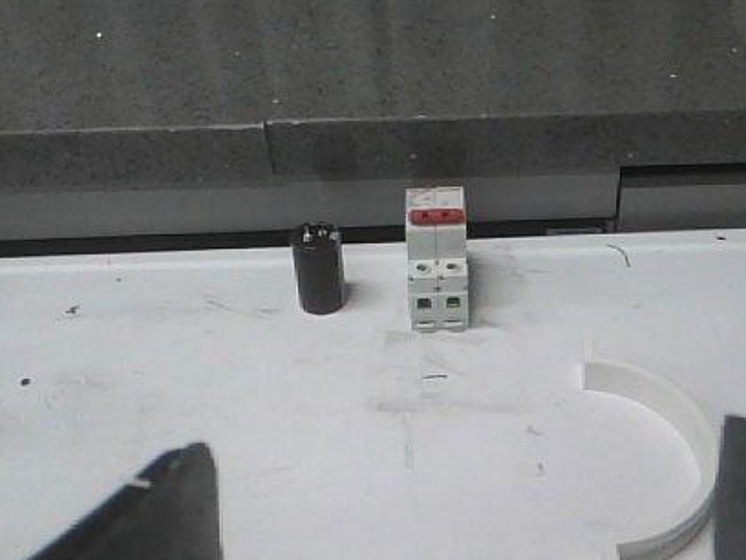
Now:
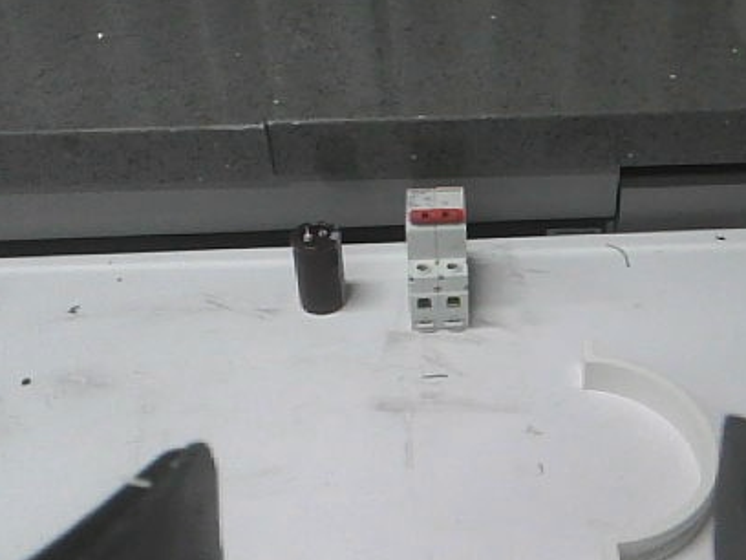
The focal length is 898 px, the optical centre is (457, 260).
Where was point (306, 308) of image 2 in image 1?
[305, 308]
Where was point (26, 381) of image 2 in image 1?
[25, 381]
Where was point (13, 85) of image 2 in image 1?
[12, 84]
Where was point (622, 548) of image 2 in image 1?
[622, 548]
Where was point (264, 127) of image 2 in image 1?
[263, 126]
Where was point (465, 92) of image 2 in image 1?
[465, 91]
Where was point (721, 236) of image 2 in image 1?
[721, 236]
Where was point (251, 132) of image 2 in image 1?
[250, 132]
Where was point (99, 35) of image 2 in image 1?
[98, 35]
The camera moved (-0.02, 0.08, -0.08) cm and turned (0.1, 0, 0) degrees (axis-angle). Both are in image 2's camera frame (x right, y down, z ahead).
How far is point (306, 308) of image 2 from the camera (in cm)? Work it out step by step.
In image 1: (305, 308)
Lens distortion: small
Without the rotation = (305, 308) rotated by (-0.1, 0, 0) degrees = (305, 310)
Disparity in y = 310 − 308 = 2 px, too small to triangulate
Depth by eye ≈ 56.0 cm
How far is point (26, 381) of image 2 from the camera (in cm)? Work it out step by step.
In image 1: (25, 381)
Lens distortion: small
Without the rotation = (25, 381) rotated by (-0.1, 0, 0) degrees = (25, 383)
Disparity in y = 383 − 381 = 2 px, too small to triangulate
Depth by eye ≈ 51.6 cm
